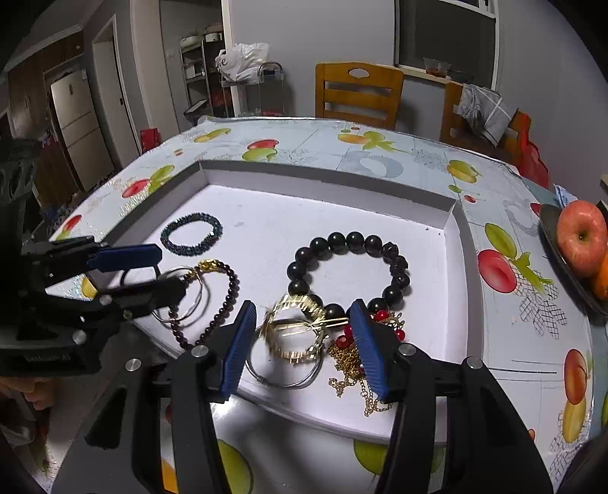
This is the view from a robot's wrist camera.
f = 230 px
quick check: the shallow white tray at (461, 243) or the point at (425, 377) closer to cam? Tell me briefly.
The point at (425, 377).

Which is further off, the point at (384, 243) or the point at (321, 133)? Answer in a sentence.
The point at (321, 133) is the farther one.

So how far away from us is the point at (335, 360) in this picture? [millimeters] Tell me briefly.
Somewhere near 126 mm.

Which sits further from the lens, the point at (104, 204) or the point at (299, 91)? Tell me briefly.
The point at (299, 91).

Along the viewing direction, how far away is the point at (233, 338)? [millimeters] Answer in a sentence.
Its depth is about 86 mm.

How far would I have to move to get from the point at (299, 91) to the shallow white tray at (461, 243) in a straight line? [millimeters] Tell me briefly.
About 1268 mm, straight-line.

